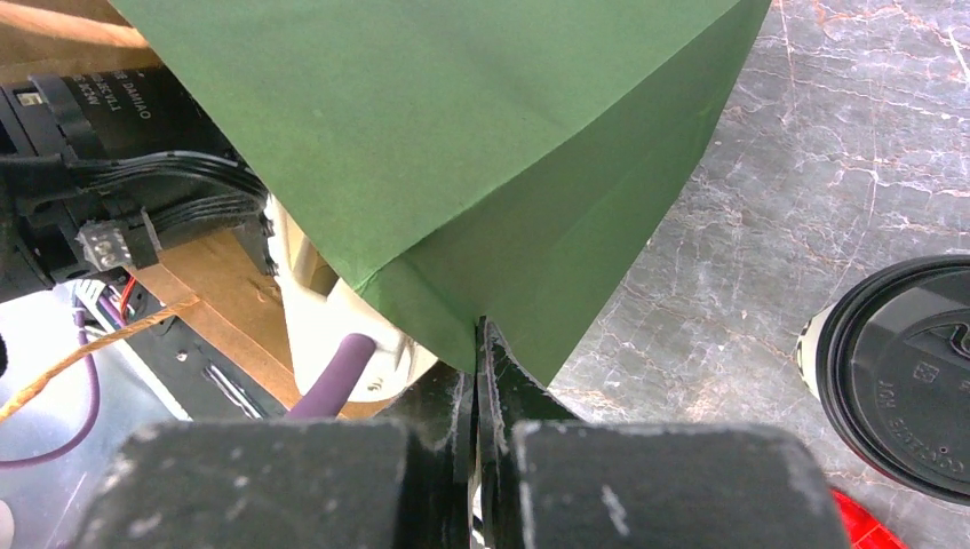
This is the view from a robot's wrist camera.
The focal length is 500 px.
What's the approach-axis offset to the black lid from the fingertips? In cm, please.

0.5 cm

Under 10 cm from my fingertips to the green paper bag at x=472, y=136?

yes

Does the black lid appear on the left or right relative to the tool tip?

right

